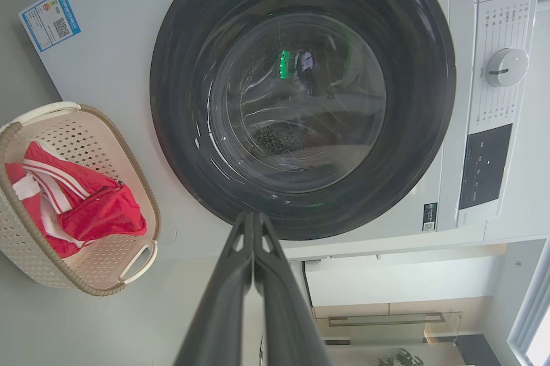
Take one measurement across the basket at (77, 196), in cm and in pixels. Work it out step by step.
Actual size ≈ 23.6 cm
Edges: (2, 252), (133, 156)
Apparent size = √((133 − 2)² + (252 − 156)²) = 162 px
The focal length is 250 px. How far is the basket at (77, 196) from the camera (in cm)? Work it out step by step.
Depth = focal length × actual size / apparent size = 250 × 23.6 / 162 = 36.4 cm
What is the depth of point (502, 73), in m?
0.339
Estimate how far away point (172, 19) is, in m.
0.346
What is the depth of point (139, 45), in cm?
39.1
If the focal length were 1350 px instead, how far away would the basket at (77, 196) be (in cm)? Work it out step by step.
Depth = focal length × actual size / apparent size = 1350 × 23.6 / 162 = 196.7 cm
